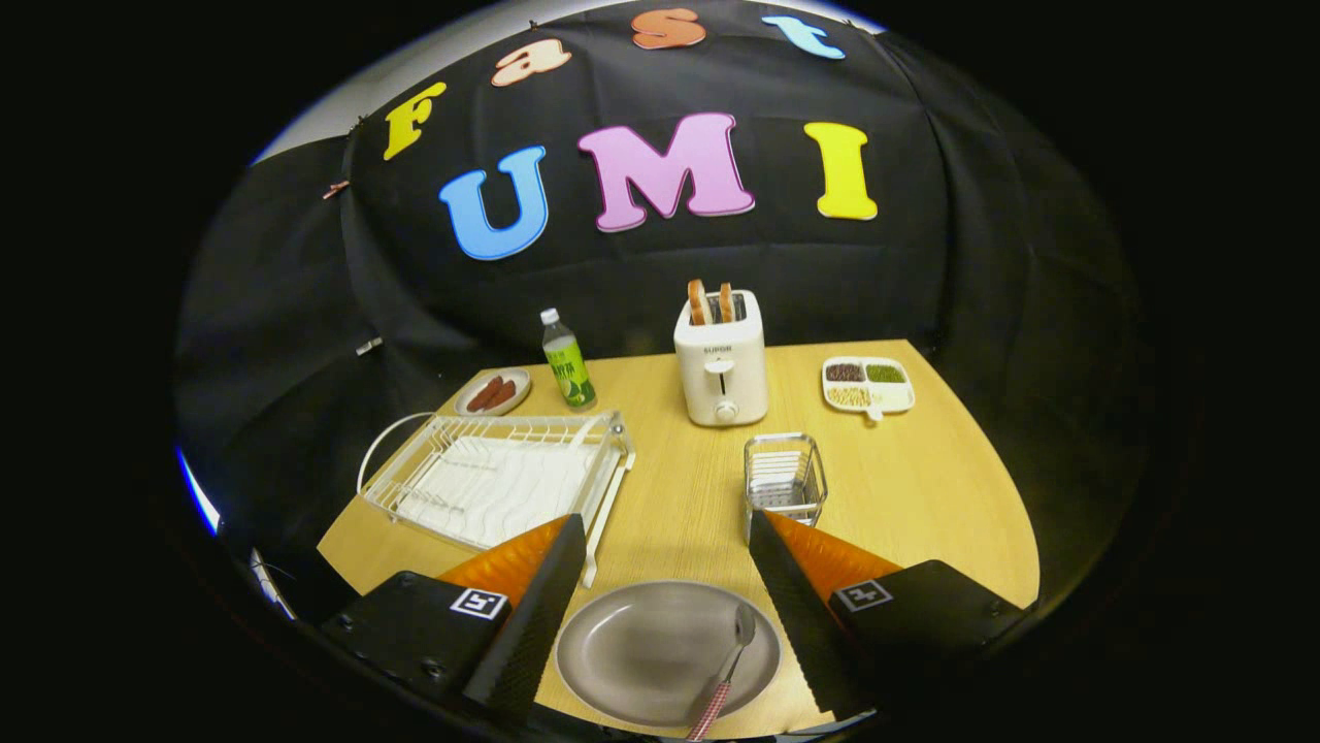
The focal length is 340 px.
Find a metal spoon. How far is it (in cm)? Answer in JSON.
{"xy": [745, 620], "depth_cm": 22.6}
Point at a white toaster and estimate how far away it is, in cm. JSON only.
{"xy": [722, 349], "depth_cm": 41.6}
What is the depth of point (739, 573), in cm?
28.3
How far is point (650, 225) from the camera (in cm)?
63.7
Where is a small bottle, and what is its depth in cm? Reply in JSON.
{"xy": [561, 342], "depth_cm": 52.8}
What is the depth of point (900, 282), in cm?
65.8
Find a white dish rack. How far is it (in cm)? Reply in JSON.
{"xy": [488, 476], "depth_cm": 46.1}
